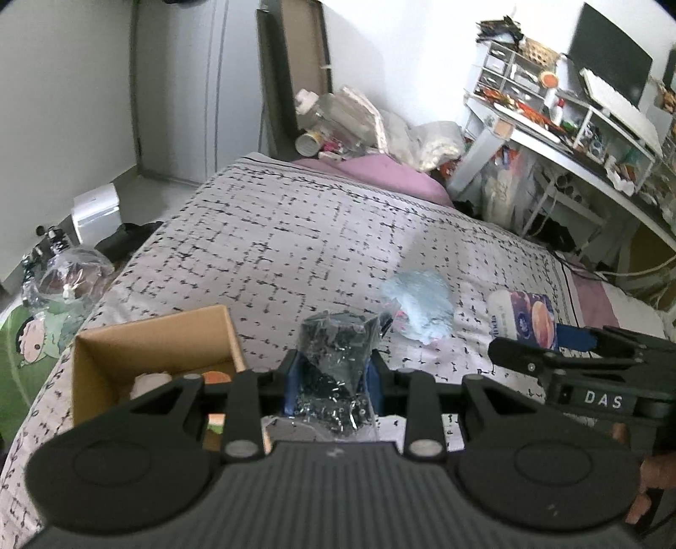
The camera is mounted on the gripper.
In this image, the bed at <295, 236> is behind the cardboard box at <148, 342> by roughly 0.231 m.
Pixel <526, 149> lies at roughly 0.778 m from the camera.
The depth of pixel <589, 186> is 0.785 m.
